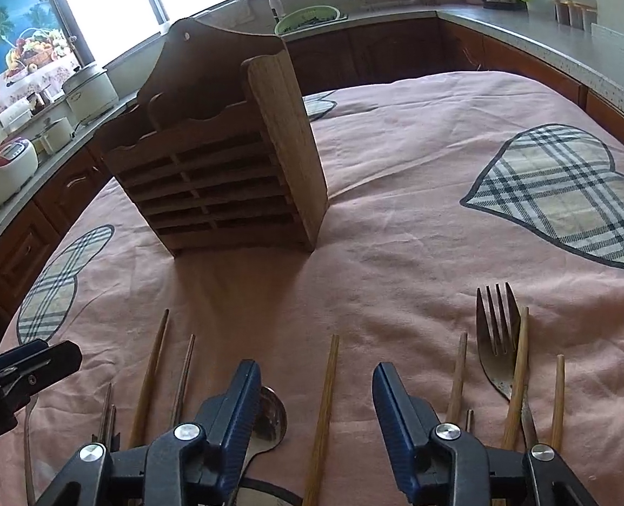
Between the slatted wooden utensil holder located at (x=221, y=167) and the spot at (x=267, y=500), the greater distance from the camera belongs to the slatted wooden utensil holder located at (x=221, y=167).
The fork located at (x=499, y=331) and the table located at (x=578, y=399) sit about 6 cm from each other.
Of the two, the table located at (x=578, y=399) and the fork located at (x=499, y=331), the one nearest the camera is the table.
The direct distance between the spot at (x=90, y=295) and the slatted wooden utensil holder located at (x=221, y=167) works out to 21 cm.
Relative to the camera, the spot at (x=391, y=85) sits at a depth of 47 cm.
